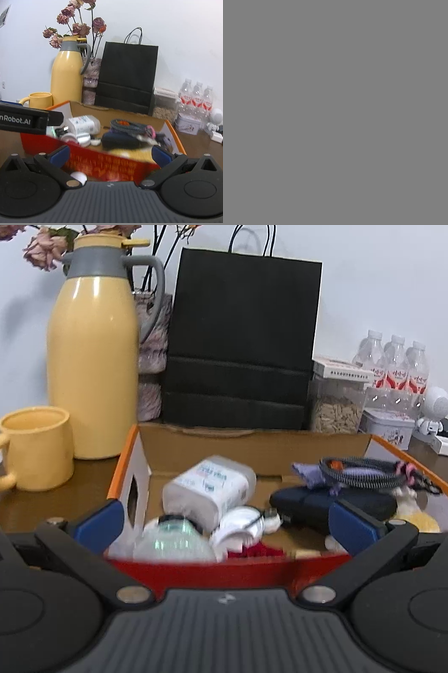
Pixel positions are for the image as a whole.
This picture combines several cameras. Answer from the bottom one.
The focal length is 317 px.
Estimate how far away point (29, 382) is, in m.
0.647
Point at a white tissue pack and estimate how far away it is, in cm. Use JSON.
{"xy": [210, 489], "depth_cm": 29.4}
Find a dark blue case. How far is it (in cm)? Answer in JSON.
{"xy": [305, 504], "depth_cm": 27.6}
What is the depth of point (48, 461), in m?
0.318
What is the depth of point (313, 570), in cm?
18.0
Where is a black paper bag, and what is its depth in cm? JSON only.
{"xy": [244, 333], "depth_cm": 52.7}
